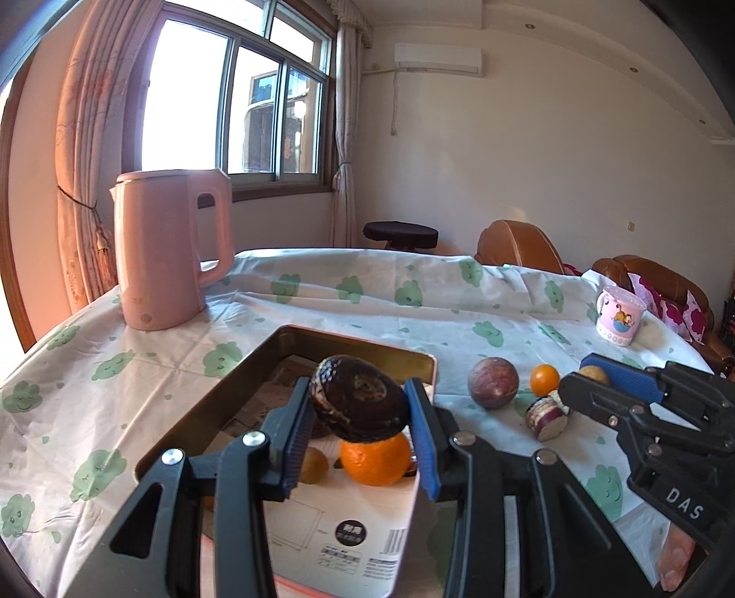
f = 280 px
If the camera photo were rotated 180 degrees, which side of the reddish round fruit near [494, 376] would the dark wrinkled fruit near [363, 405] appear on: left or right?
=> right
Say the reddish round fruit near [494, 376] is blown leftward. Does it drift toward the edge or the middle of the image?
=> the middle
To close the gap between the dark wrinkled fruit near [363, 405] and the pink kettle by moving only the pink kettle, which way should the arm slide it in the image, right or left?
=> right
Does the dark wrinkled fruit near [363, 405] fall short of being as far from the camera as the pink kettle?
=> yes
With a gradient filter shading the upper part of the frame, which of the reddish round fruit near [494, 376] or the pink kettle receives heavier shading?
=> the pink kettle
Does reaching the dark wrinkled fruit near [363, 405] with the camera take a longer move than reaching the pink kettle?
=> no
